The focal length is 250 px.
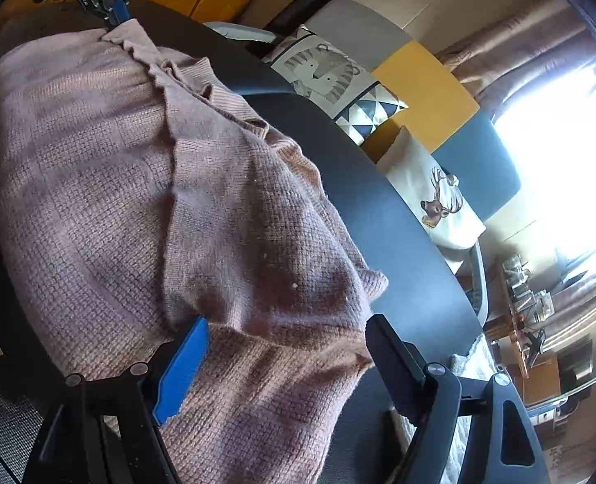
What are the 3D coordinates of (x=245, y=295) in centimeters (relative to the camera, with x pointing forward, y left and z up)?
(13.7, 3.0, -3.0)

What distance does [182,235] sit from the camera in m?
0.130

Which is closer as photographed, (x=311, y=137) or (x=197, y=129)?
(x=197, y=129)

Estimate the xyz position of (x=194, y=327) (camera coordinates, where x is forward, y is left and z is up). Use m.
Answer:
(0.094, 0.043, -0.036)

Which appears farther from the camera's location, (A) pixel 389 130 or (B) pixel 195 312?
(A) pixel 389 130

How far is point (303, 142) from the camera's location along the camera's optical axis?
1.112ft

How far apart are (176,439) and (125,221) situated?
117 millimetres

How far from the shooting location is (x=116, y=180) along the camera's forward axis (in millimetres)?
114

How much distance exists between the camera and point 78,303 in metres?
0.082

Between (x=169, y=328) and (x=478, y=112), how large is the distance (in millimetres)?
1132

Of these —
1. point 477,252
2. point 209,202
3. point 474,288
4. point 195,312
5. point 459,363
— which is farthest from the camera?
point 477,252

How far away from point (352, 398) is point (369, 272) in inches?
4.46

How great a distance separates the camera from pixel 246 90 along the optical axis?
13.11 inches

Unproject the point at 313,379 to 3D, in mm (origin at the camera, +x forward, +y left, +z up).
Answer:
(136, -10, -83)

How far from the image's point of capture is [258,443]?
0.328 ft

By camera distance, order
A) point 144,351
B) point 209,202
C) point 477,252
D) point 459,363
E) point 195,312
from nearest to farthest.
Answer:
point 144,351, point 195,312, point 209,202, point 459,363, point 477,252

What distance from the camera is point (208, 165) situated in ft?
0.519

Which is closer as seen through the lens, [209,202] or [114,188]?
[114,188]

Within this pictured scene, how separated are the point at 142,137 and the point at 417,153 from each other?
828 mm

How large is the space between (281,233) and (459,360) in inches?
14.62

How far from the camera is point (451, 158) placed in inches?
31.44

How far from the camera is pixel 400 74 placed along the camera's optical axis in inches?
28.90

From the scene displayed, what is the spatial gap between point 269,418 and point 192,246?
0.106 meters
